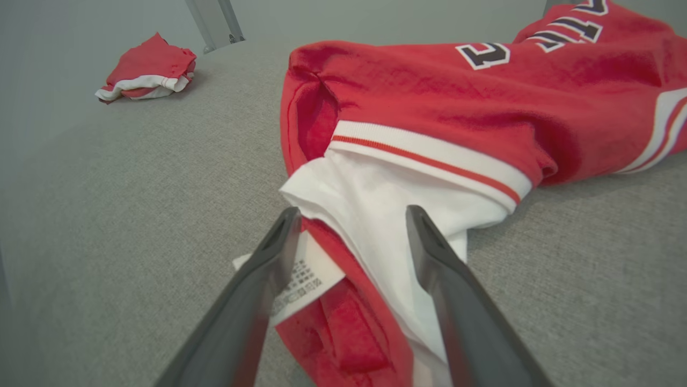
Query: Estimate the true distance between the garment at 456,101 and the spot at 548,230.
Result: 0.078 meters
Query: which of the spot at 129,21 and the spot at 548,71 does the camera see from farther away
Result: The spot at 129,21
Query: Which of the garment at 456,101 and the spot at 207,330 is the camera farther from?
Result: The garment at 456,101
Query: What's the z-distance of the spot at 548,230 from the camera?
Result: 0.128 meters
